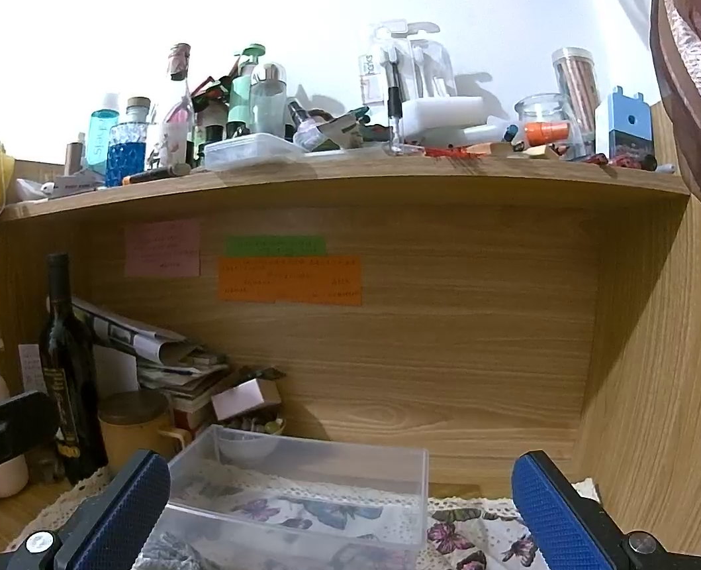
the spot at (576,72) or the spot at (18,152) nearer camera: the spot at (576,72)
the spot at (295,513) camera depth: 391 millimeters
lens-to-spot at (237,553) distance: 286 millimeters
